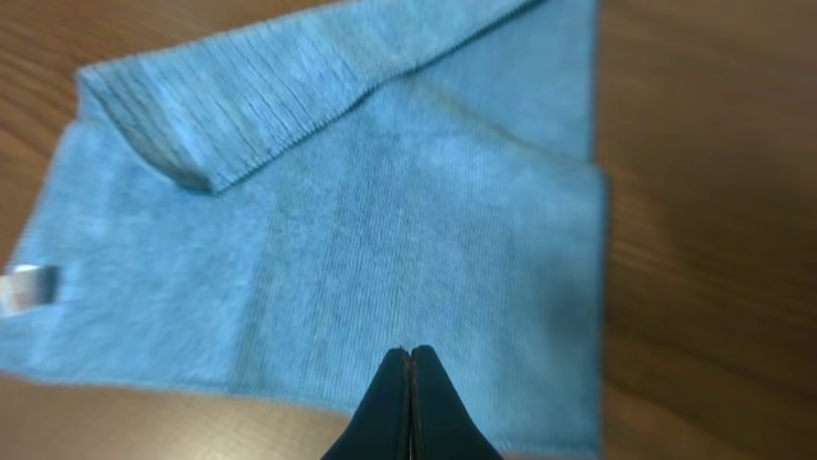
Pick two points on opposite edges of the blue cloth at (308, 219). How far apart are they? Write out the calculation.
Actual size ≈ 30.9 cm
Endpoints: (35, 212), (604, 227)
Size in the image = √((604 - 35)² + (227 - 212)²) = 569 px
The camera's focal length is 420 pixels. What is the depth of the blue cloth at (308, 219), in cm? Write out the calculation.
Depth = focal length × actual size / size in the image = 420 × 30.9 / 569 = 22.8 cm
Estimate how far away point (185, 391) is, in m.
0.19
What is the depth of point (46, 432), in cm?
19.3
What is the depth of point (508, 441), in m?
0.18
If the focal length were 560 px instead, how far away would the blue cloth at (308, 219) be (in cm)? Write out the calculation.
Depth = focal length × actual size / size in the image = 560 × 30.9 / 569 = 30.4 cm
